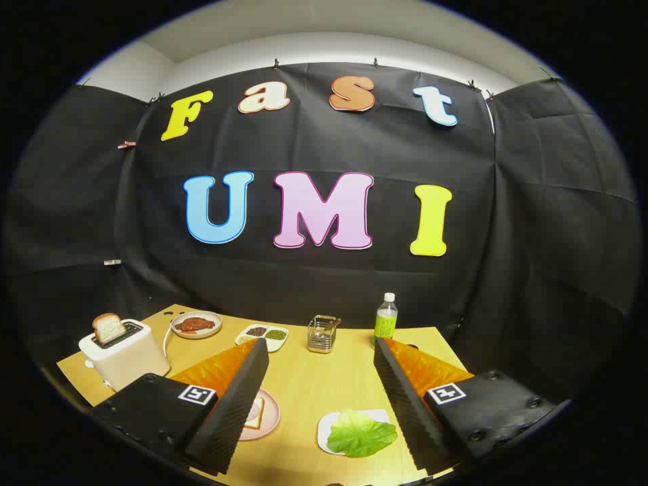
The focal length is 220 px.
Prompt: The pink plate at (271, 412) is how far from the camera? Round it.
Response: about 0.31 meters

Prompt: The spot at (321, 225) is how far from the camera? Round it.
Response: about 0.81 meters

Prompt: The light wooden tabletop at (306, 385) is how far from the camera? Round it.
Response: about 0.44 meters

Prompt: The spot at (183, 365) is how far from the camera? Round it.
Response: about 0.44 meters

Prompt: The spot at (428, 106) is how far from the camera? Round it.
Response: about 0.75 meters

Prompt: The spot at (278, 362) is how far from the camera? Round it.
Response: about 0.54 meters

